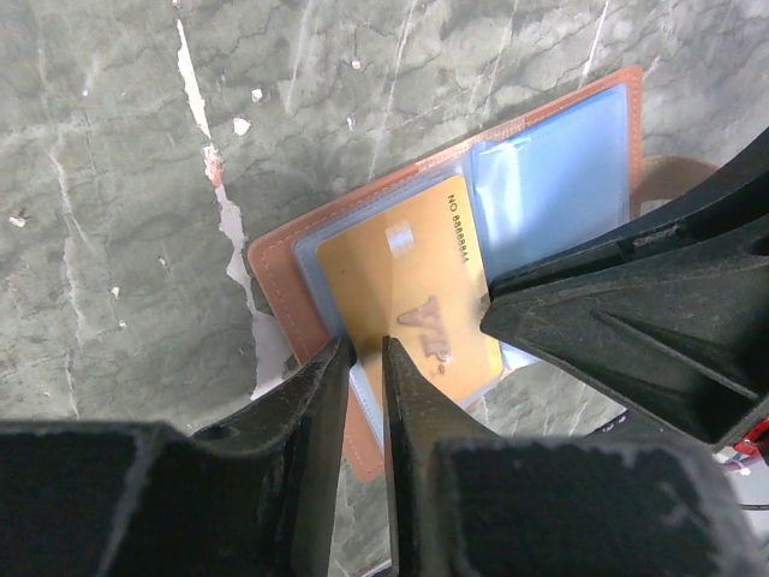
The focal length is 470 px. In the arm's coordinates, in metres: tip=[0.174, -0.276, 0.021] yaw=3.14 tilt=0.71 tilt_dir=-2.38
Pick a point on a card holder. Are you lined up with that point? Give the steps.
Card holder: pixel (493, 156)
Where the gripper would land, going straight down: (375, 341)
Error right in the image ≈ 0.046 m
Error up in the image ≈ 0.055 m
Image right, in the arm's axes = (cos(yaw), sin(yaw)) = (cos(3.14), sin(3.14)) = (-1.000, 0.002)
Image up, in the arm's axes = (-sin(yaw), cos(yaw)) = (-0.002, -1.000)
Move = error right × image right + error up × image up = 0.046 × (-1.000, 0.002) + 0.055 × (-0.002, -1.000) = (-0.046, -0.055) m
Goal = tip + move = (0.174, -0.276) + (-0.046, -0.055) = (0.128, -0.331) m
Distance to move = √((-0.046)² + (-0.055)²) = 0.072 m
Lined up (within 0.02 m)? 0.072 ≥ 0.02, so no
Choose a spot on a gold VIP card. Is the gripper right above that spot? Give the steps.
Gold VIP card: pixel (404, 271)
Where the gripper would land, going straight down: (375, 341)
Error right in the image ≈ 0.010 m
Error up in the image ≈ 0.023 m
Image right, in the arm's axes = (cos(yaw), sin(yaw)) = (cos(3.14), sin(3.14)) = (-1.000, 0.002)
Image up, in the arm's axes = (-sin(yaw), cos(yaw)) = (-0.002, -1.000)
Move = error right × image right + error up × image up = 0.010 × (-1.000, 0.002) + 0.023 × (-0.002, -1.000) = (-0.010, -0.023) m
Goal = tip + move = (0.174, -0.276) + (-0.010, -0.023) = (0.164, -0.299) m
Distance to move = √((-0.010)² + (-0.023)²) = 0.025 m
Lined up (within 0.02 m)? 0.025 ≥ 0.02, so no
